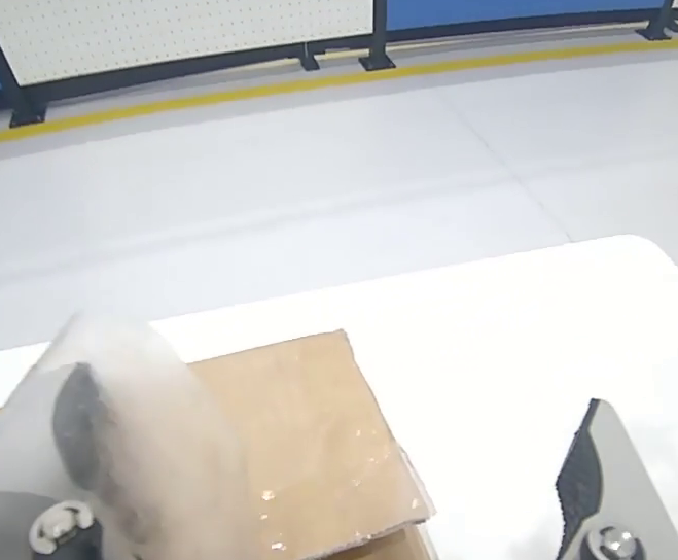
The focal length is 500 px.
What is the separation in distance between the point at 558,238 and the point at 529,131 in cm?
64.8

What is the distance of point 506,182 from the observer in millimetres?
1756

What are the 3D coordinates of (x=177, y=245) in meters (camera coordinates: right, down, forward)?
(-0.497, -0.106, 1.562)

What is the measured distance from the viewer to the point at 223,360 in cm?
23.2

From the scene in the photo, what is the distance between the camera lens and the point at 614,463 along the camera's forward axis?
97 millimetres

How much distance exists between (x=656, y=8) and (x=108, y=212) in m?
2.795

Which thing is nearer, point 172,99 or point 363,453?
point 363,453

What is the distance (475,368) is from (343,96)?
201.7 cm

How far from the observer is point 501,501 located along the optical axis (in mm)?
331

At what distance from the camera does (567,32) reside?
270.9 cm

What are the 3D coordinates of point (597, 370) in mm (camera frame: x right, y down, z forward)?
(223, 76, 415)

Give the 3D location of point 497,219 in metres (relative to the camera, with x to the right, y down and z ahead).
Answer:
(0.497, -0.186, 1.606)

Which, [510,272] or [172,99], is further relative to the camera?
[172,99]

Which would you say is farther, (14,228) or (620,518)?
(14,228)

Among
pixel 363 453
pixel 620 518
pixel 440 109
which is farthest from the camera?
pixel 440 109

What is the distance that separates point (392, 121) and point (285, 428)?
6.636ft

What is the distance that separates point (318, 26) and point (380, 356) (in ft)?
7.256

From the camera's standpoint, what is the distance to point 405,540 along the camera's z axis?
17.7cm

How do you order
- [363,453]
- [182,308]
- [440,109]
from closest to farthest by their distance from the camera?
[363,453] < [182,308] < [440,109]

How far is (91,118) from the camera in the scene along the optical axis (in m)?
2.170

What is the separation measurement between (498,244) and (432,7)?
139.5 cm

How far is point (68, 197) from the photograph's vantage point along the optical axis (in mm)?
1764

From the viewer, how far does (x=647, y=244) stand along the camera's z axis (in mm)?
534
